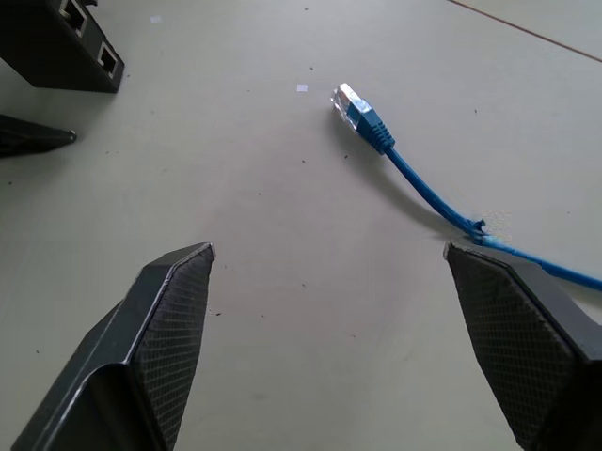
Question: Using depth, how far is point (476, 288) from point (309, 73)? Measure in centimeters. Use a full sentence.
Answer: The distance from point (476, 288) to point (309, 73) is 15.7 centimeters.

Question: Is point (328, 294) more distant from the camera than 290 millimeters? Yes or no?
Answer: No

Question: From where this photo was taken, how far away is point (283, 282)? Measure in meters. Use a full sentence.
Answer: Measured from the camera, point (283, 282) is 0.159 meters away.

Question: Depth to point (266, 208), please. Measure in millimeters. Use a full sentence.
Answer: Along the camera's viewing axis, point (266, 208) is 175 millimeters out.

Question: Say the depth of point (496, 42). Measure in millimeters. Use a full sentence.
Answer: From the lens, point (496, 42) is about 218 millimeters away.

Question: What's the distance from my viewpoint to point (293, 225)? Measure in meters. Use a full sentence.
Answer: Point (293, 225) has a depth from the camera of 0.172 meters.

